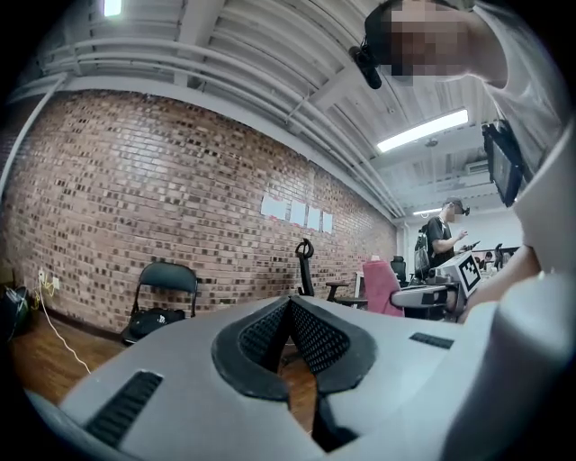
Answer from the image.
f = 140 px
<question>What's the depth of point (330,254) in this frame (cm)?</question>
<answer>196.9 cm.</answer>
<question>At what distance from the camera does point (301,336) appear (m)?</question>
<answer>Looks like 0.080 m.</answer>
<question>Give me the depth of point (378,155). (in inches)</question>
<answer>88.2 in, roughly.</answer>
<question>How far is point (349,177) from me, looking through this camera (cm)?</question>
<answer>254.2 cm or so.</answer>
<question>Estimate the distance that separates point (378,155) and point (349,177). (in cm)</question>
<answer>77.1 cm or so.</answer>
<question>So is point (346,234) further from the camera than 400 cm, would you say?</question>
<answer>No</answer>
